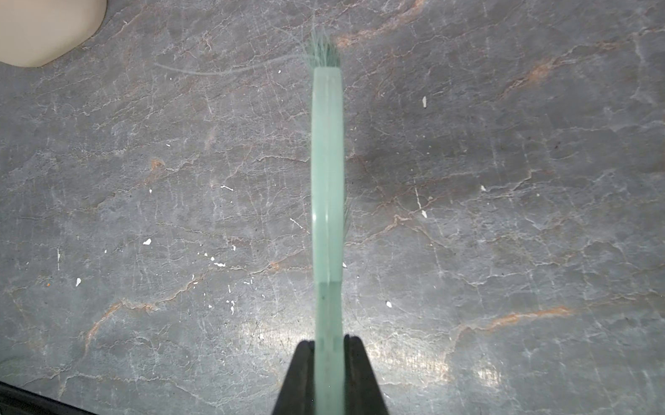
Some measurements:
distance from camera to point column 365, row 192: 9.9 inches
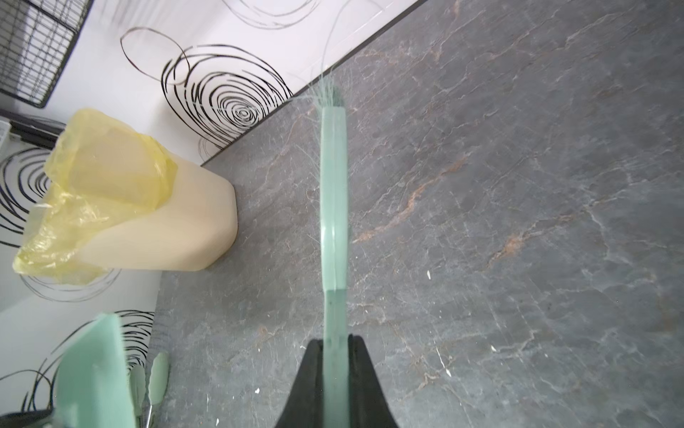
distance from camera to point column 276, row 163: 19.8 inches
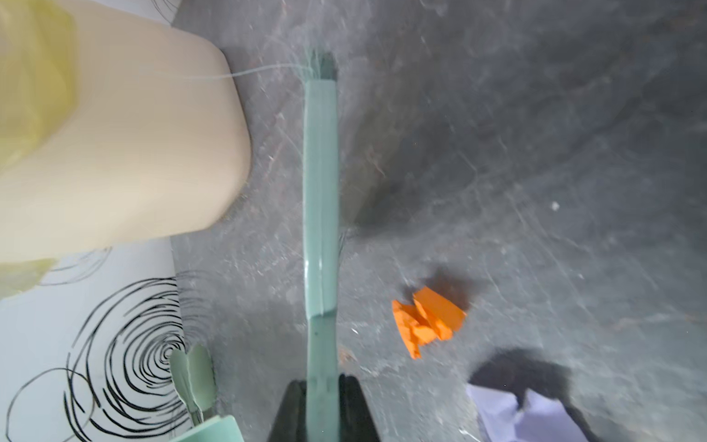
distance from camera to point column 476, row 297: 6.6 inches
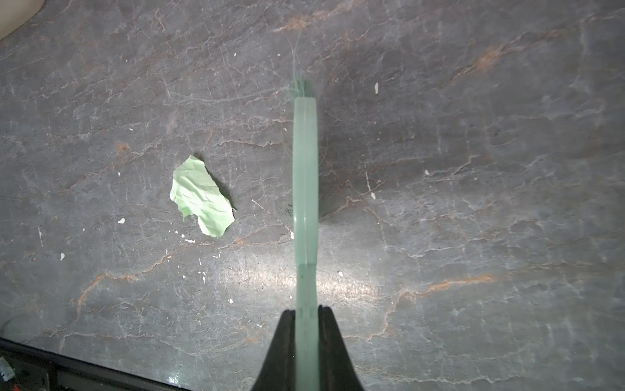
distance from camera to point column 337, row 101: 7.9 inches
